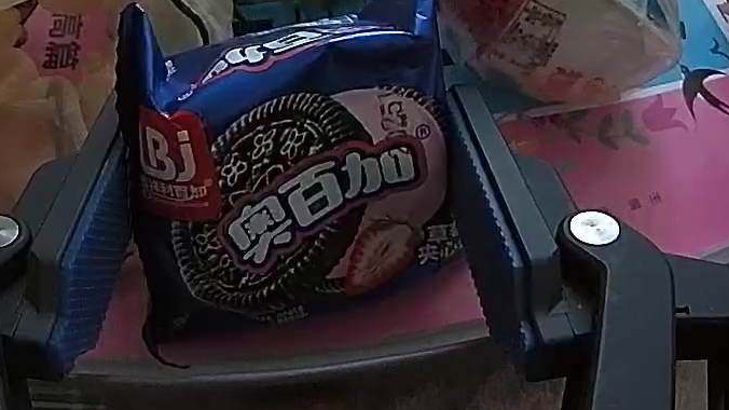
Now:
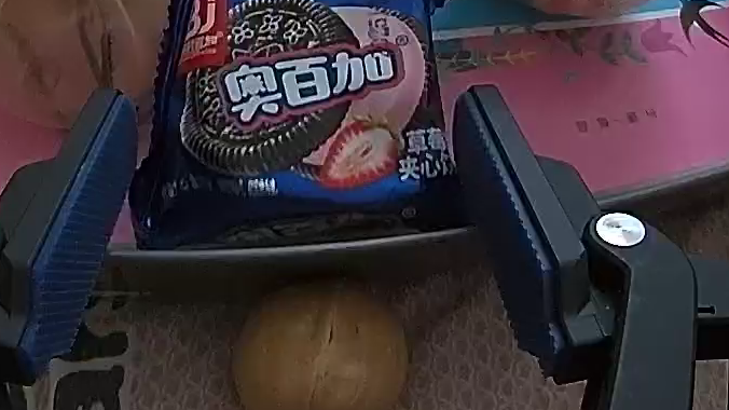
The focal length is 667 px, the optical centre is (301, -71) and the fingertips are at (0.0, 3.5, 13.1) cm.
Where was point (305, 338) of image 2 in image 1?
out of view
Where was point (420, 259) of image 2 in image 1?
[412, 367]
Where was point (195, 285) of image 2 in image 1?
[166, 402]
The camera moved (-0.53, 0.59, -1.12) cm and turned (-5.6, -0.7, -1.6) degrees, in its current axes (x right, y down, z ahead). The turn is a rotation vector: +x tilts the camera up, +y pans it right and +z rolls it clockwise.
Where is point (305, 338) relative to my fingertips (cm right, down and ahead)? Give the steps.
Same point in image 1: out of view, so can't triangulate
Depth by eye ≈ 10.1 cm
Right of the camera ≈ 0.1 cm
Down from the camera ≈ 7.1 cm
From the fingertips = (right, down, depth) - fingertips = (0.1, 7.1, 10.1) - (0.0, 3.5, 13.1) = (0.1, 3.6, -3.0) cm
Between the fingers? no
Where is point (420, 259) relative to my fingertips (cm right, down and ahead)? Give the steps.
Same point in image 1: (412, 367)
Lens distortion: too large to triangulate
Depth by eye ≈ 11.2 cm
Right of the camera ≈ 2.2 cm
Down from the camera ≈ 6.1 cm
From the fingertips = (right, down, depth) - fingertips = (2.2, 6.1, 11.2) - (0.0, 3.5, 13.1) = (2.2, 2.6, -1.9) cm
Between the fingers? no
